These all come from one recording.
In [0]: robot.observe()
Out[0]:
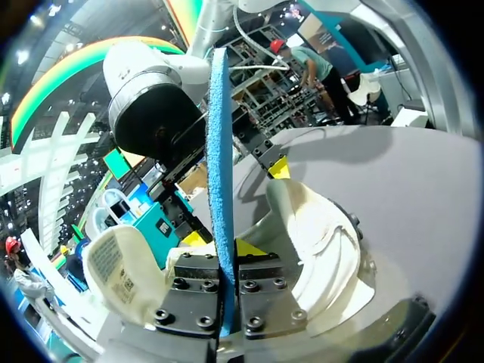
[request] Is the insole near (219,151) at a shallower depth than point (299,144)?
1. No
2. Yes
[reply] 2
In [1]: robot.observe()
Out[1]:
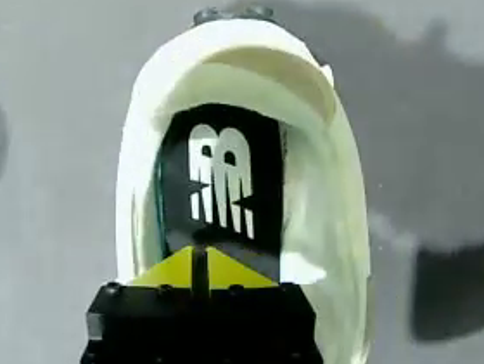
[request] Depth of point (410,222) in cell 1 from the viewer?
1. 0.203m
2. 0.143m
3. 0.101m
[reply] 1
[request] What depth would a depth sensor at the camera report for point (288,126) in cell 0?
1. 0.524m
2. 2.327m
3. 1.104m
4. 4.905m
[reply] 2
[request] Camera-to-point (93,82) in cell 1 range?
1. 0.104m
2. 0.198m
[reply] 2
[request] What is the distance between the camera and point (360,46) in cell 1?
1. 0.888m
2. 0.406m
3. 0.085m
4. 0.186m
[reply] 4
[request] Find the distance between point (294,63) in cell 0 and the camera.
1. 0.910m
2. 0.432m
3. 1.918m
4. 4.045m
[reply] 3
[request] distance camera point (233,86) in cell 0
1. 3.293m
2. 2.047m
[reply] 2
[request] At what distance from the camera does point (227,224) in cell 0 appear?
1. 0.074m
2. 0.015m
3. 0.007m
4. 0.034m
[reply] 1
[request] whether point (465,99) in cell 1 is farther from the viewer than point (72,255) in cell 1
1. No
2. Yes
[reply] 1
